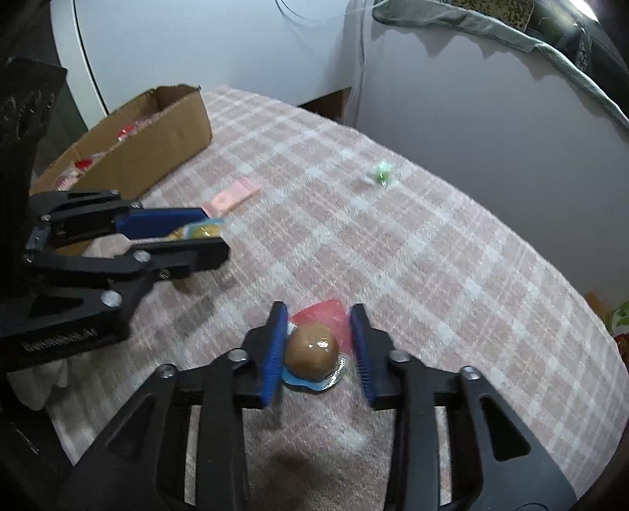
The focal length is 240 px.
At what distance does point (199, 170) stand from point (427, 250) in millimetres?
205

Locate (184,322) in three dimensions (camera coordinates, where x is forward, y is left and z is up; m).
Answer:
(0.126, 0.078, -0.044)

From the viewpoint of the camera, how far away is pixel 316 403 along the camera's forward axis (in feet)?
0.337

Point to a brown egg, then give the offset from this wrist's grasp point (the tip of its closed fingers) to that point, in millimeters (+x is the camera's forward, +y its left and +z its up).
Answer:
[313,350], offset (-31, 2, -7)

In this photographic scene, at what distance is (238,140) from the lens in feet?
0.735

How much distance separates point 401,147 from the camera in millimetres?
641

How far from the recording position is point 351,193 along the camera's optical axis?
0.176 metres

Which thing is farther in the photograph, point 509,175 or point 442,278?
point 509,175

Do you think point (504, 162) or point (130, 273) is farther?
point (504, 162)

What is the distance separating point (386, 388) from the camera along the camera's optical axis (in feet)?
0.214

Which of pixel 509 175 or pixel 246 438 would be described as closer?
pixel 246 438

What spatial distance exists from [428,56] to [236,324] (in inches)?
25.14

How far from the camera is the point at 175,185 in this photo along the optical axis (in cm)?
19.3

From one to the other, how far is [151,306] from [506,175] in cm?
68.5

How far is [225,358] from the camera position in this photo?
0.240 feet

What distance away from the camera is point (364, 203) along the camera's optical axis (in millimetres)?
171

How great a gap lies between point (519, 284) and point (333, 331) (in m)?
0.141

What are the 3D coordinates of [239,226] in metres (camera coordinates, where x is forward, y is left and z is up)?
(0.163, 0.053, 0.016)
